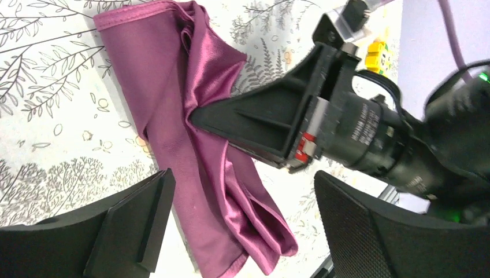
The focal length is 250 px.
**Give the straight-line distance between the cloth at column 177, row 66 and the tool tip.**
About 9.5 centimetres

